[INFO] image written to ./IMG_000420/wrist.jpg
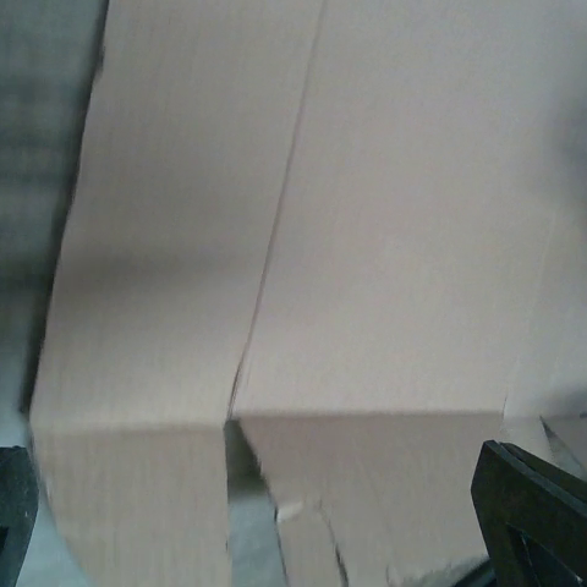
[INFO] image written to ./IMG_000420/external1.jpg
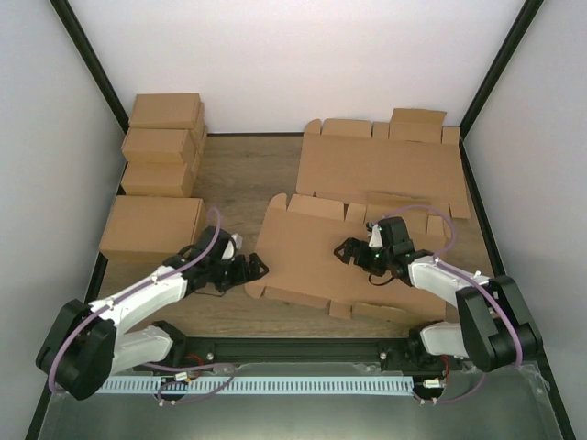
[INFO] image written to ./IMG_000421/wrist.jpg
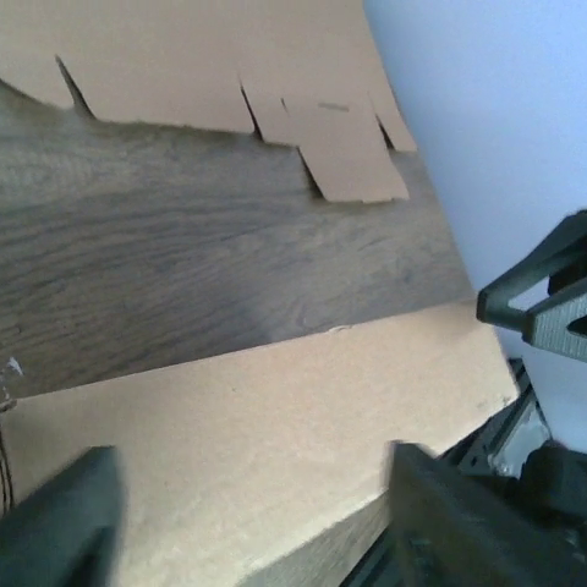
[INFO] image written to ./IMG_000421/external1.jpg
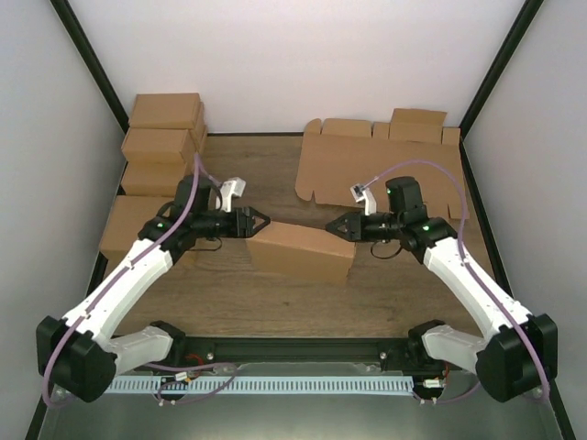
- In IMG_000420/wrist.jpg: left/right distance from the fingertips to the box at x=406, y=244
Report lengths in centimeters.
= 6.0 right
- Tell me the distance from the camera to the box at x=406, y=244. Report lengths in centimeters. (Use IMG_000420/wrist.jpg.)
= 18.6
